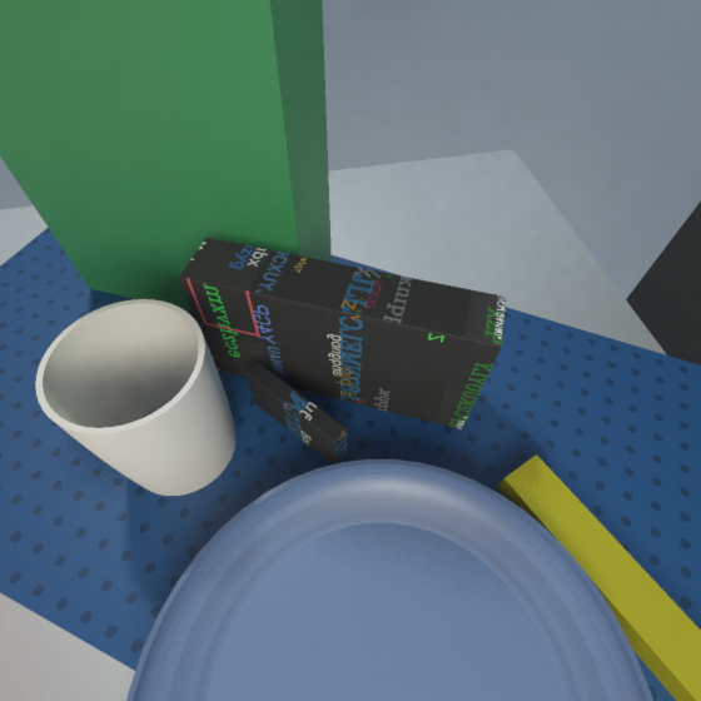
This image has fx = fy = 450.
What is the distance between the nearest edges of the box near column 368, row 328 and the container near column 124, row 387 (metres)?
~0.017 m
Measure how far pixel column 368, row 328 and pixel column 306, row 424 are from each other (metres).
~0.063 m
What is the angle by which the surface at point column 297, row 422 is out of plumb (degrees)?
~1 degree
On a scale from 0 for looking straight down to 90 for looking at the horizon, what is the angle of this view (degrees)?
~35 degrees
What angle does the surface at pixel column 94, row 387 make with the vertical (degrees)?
~2 degrees
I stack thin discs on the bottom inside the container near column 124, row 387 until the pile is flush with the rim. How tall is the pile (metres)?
~0.079 m
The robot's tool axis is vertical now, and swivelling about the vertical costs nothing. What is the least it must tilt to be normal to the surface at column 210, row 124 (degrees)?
~90 degrees
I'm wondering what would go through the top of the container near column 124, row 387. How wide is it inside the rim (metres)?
~0.062 m
